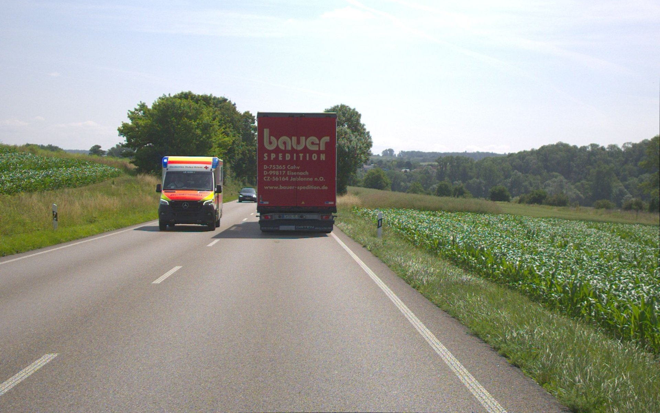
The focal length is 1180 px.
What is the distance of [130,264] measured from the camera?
2312 centimetres

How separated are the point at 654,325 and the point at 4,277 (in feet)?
34.1

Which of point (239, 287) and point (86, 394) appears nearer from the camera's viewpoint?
point (86, 394)

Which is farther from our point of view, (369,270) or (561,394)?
(369,270)

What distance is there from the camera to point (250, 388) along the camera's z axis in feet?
29.3

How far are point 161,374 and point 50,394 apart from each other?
1.32 m

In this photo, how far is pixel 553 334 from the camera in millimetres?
11462

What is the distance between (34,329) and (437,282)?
6.93 m

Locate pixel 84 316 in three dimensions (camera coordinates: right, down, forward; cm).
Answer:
(-285, 133, 1378)

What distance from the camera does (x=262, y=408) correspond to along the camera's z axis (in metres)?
8.30

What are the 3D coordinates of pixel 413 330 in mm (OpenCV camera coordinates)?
(922, 1367, 12632)

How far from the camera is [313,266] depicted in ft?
74.3

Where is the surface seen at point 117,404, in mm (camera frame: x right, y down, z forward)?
(-1474, 1402, 8243)

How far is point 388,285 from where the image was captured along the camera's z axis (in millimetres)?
18303

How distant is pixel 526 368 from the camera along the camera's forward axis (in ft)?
32.5

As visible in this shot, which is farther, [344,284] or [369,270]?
[369,270]

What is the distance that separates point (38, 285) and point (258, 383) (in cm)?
964

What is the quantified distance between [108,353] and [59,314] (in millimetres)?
3518

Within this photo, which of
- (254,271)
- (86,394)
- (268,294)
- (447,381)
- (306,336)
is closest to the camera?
(86,394)

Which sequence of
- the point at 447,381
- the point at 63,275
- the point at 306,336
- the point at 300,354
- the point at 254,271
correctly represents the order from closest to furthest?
the point at 447,381 < the point at 300,354 < the point at 306,336 < the point at 63,275 < the point at 254,271

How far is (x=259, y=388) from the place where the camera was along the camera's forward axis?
899 centimetres

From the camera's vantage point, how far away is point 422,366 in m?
10.1

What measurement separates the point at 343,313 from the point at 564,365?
528 centimetres
